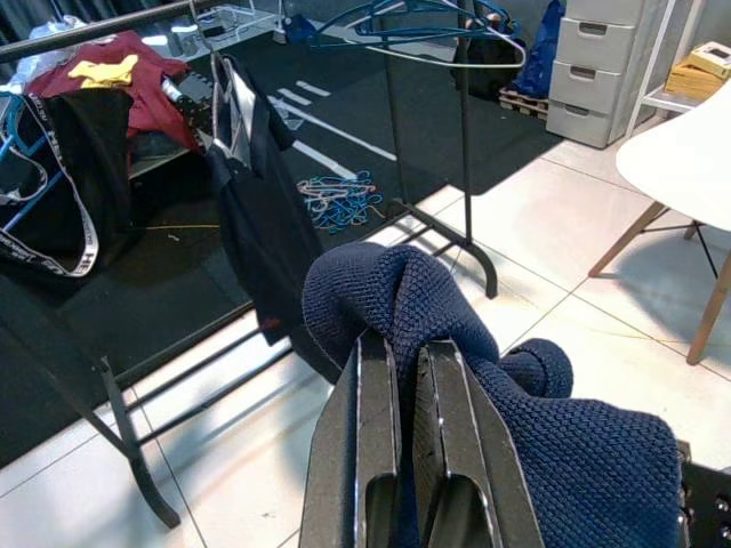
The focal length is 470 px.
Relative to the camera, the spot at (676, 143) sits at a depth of 1045 mm.
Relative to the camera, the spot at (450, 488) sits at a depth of 66 mm.
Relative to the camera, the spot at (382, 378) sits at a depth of 81 mm.
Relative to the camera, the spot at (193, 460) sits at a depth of 1069 mm.
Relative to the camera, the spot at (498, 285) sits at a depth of 1358 mm.
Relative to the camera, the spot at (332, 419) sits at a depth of 75 mm.
